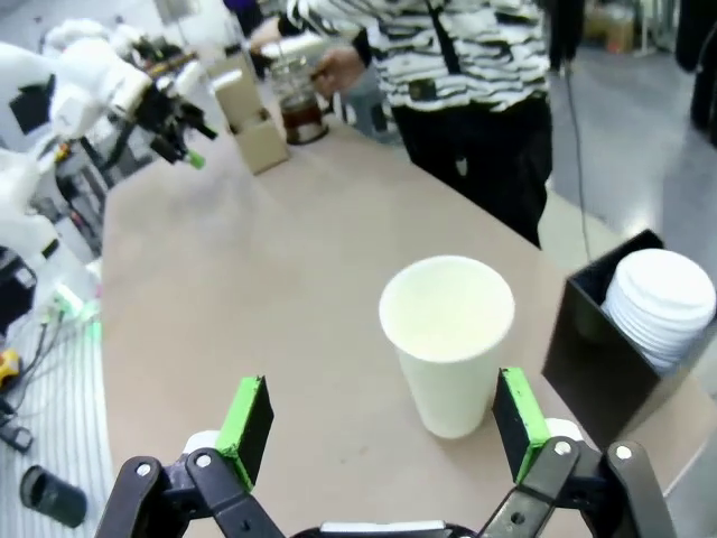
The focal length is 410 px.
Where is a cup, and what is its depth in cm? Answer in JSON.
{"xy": [448, 337], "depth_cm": 30.3}
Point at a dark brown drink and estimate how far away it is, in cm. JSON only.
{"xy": [300, 122], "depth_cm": 82.1}
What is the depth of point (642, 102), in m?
2.468
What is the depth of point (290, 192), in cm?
71.8
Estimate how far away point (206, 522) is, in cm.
34.0
